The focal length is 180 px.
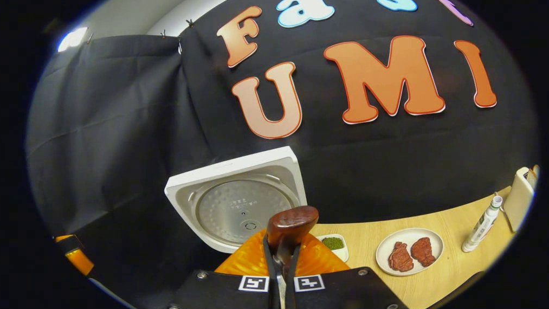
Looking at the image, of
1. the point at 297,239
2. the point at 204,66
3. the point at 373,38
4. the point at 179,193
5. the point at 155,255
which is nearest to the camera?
the point at 297,239

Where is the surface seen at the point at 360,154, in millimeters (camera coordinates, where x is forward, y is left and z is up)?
(568, -306, 0)

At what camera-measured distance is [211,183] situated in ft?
0.88

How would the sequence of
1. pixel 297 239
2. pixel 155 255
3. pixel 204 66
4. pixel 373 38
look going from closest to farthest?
pixel 297 239, pixel 373 38, pixel 155 255, pixel 204 66

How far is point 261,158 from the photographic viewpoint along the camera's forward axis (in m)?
0.28

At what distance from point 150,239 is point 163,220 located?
0.13 metres

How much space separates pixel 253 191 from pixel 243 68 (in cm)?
66.0

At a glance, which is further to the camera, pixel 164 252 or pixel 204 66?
pixel 204 66

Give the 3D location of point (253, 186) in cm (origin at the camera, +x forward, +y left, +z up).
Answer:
(28.3, 3.5, -6.0)

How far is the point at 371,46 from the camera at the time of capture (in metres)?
0.41

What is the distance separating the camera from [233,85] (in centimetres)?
74.4

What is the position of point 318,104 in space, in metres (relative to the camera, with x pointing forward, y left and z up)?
(0.590, -0.158, 0.203)

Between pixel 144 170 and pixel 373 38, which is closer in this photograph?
pixel 373 38

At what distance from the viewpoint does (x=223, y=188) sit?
10.88 inches

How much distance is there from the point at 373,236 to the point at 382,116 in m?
0.45

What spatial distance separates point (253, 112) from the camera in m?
0.74

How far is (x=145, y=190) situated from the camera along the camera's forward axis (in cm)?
59.4

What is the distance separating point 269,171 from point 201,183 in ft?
0.38

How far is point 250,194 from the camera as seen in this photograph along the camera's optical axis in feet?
0.95

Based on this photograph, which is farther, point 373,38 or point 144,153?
point 144,153

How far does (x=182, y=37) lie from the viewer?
79.1 centimetres

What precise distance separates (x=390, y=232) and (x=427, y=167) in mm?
294

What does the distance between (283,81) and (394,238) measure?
0.74m
